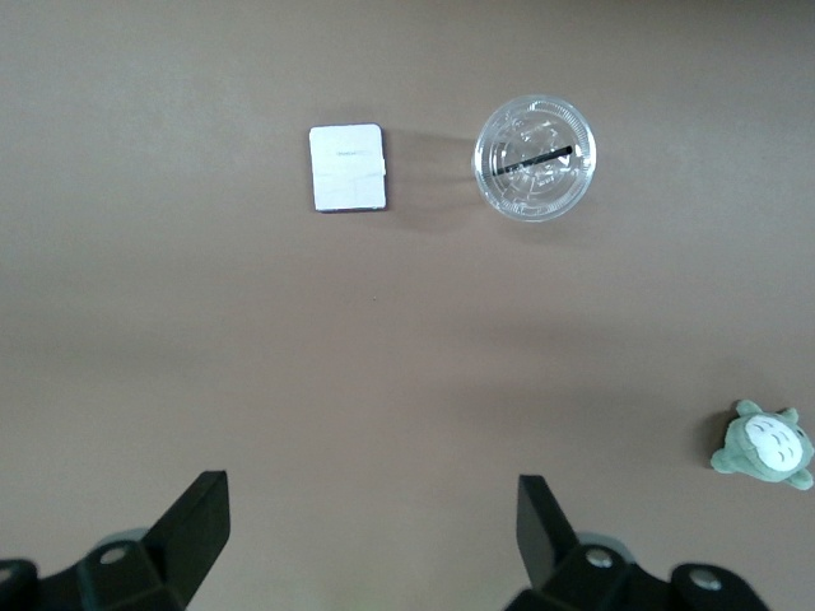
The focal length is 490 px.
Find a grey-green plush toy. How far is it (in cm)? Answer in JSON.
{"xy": [768, 448], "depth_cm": 53.9}
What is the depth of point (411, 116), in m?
0.519
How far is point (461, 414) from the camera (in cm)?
59.0
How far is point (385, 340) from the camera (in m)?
0.568
